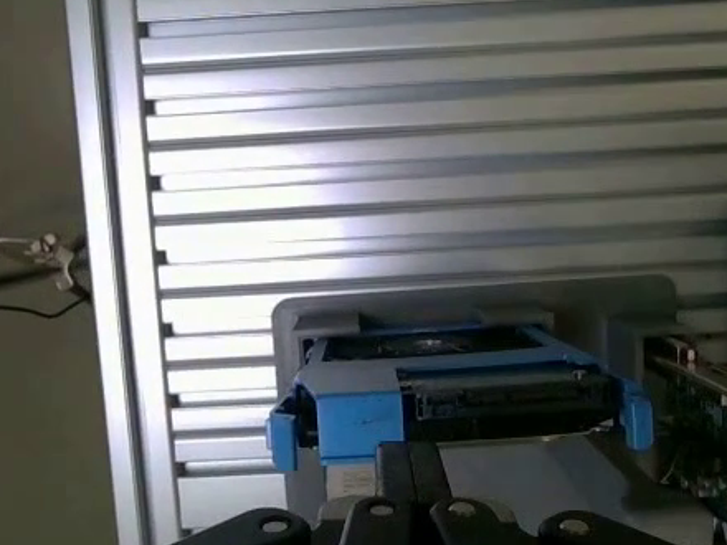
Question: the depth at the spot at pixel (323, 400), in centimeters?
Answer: I'd say 20 centimeters.

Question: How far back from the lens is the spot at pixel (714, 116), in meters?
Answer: 0.35 meters from the camera.

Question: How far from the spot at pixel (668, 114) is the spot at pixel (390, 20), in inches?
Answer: They're about 6 inches apart.

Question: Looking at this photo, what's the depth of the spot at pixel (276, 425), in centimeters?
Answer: I'd estimate 20 centimeters.

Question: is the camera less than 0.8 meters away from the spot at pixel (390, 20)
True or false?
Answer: true

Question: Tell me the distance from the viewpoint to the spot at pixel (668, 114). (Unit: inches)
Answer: That's 14 inches.

